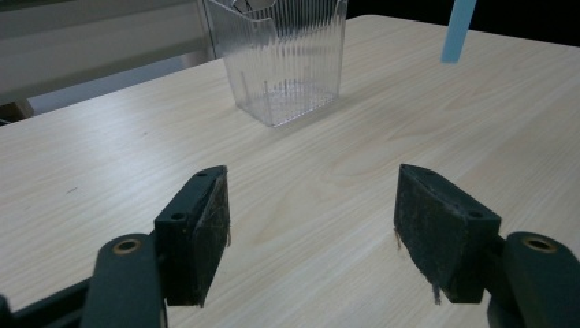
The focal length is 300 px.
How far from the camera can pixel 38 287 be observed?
0.584ft

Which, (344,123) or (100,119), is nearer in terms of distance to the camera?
(344,123)

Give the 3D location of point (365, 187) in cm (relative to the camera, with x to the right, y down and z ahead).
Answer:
(5.9, 1.9, 22.7)

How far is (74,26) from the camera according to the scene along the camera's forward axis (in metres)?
1.141

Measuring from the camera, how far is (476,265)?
2.73 inches

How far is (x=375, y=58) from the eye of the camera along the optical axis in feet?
1.424

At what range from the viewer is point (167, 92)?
39.8 centimetres

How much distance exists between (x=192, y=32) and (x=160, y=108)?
4.083 ft

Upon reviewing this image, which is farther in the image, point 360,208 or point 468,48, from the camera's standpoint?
point 468,48

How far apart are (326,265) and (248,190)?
8.8 centimetres

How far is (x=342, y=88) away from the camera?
36.5 centimetres

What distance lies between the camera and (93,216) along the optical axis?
222mm

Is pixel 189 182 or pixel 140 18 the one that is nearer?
pixel 189 182

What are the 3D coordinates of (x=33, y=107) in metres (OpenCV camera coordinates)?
(-1.504, -0.329, 1.732)

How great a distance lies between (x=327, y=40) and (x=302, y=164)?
4.98 inches

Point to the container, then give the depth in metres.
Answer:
(281, 58), 0.263 metres

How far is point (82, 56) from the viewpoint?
1.203 meters

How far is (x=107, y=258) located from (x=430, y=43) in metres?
0.526
